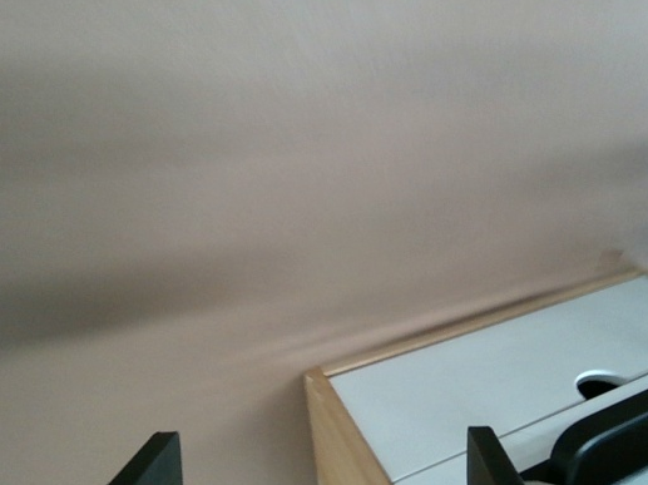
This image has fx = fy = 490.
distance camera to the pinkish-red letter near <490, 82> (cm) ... pinkish-red letter not visible
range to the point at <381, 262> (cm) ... 34.9
